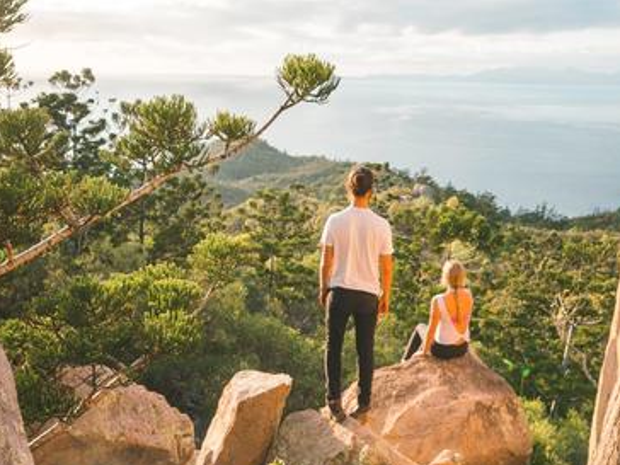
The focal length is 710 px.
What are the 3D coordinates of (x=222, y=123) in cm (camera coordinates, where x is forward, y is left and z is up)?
(868, 110, 136)

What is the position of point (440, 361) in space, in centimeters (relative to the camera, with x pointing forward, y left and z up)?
(1044, -182, -185)

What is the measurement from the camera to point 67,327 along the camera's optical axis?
8.55m

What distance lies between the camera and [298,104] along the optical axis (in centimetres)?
916

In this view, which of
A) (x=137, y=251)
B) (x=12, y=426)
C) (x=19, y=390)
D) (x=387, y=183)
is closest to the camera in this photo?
(x=12, y=426)

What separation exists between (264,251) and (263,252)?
0.45 ft

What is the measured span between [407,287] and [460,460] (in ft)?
84.3

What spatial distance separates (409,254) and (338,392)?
29957 mm

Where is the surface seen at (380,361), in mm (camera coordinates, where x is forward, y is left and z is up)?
(25987, -2460, -4648)

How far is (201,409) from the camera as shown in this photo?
17169mm

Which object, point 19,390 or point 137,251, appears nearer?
point 19,390

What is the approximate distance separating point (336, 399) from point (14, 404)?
15.6 ft

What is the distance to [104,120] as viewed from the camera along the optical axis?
43793 mm

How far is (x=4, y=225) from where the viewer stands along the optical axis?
23.6 ft

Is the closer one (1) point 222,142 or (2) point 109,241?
(1) point 222,142

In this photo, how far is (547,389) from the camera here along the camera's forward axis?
1241 inches

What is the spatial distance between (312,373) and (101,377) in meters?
11.3

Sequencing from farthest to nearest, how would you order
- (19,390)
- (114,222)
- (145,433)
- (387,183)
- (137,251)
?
(387,183)
(114,222)
(137,251)
(145,433)
(19,390)

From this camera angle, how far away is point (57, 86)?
137 ft

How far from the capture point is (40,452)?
8.87 m

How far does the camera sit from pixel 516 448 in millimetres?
10037

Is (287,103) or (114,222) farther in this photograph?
(114,222)

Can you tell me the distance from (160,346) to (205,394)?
920cm
